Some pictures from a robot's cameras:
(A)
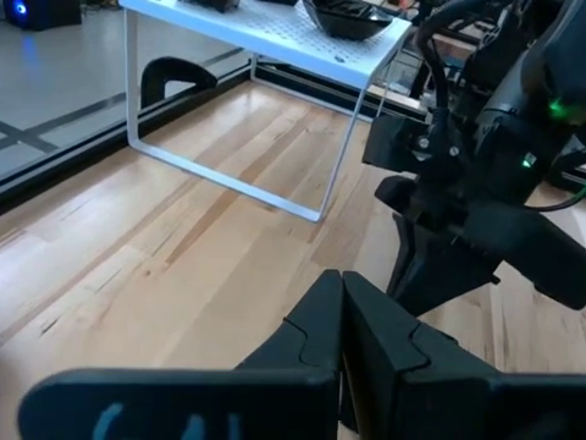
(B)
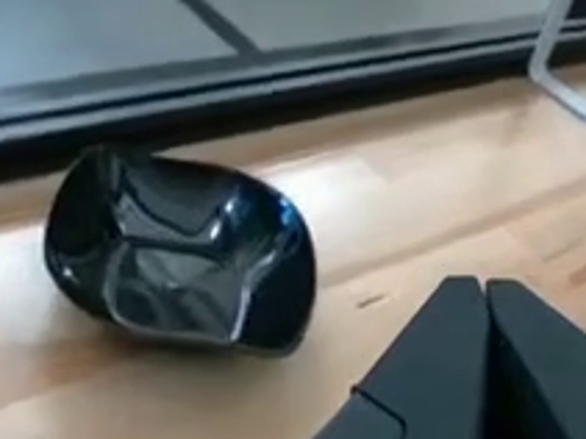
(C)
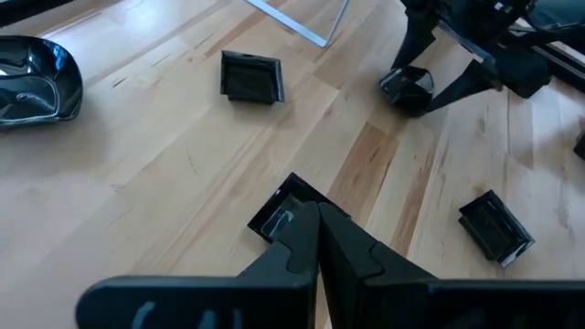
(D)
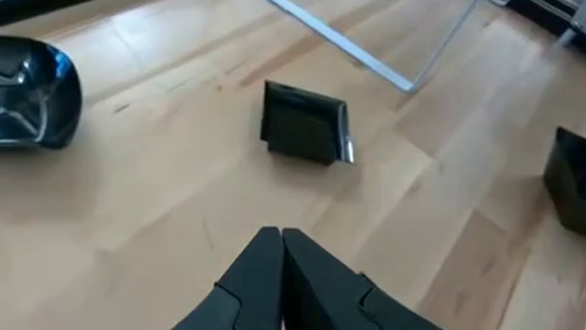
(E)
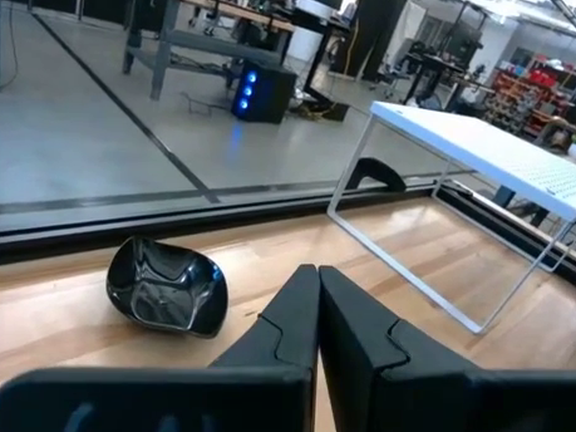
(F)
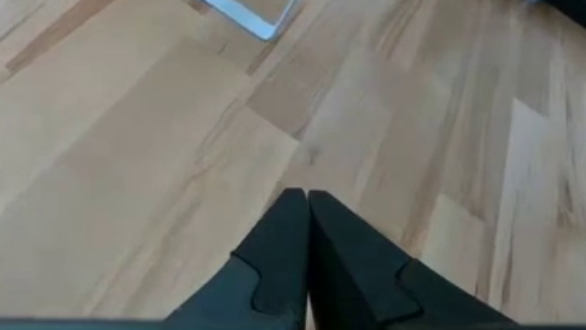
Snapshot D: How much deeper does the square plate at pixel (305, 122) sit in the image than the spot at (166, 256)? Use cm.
9.7 centimeters
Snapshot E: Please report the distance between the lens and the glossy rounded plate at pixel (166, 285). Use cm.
29.8 centimeters
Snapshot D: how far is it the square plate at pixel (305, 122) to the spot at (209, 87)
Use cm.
7.3 centimeters
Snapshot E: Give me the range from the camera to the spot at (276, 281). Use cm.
37.3 centimeters
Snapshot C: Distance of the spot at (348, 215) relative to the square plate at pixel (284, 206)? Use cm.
5.6 centimeters
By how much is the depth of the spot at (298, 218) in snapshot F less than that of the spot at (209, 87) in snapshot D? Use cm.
23.2 centimeters
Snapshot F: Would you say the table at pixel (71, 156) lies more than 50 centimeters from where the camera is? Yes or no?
No
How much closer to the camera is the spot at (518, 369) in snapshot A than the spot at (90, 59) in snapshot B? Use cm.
183.5 centimeters
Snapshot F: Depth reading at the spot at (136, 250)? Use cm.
22.0 centimeters
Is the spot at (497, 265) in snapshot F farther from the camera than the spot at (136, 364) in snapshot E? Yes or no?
Yes
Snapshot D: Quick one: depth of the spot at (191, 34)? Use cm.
35.8 centimeters
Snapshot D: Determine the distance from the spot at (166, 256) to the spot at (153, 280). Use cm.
1.5 centimeters
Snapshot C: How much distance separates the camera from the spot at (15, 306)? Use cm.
16.7 centimeters
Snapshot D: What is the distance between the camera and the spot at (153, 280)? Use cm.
21.5 centimeters
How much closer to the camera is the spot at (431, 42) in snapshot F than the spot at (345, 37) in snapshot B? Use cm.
208.8 centimeters
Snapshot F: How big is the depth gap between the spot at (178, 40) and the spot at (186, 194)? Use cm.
4.9 centimeters
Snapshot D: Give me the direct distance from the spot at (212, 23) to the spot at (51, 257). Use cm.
24.3 centimeters
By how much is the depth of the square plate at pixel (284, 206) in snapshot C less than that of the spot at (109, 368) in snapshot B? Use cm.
3.9 centimeters
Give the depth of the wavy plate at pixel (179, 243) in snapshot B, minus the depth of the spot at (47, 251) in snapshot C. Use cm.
12.2 centimeters
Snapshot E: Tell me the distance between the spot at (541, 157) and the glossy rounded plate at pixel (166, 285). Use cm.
49.5 centimeters
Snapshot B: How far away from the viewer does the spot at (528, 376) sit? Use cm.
7.9 centimeters
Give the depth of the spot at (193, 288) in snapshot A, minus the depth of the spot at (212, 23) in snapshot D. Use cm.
-7.2 centimeters
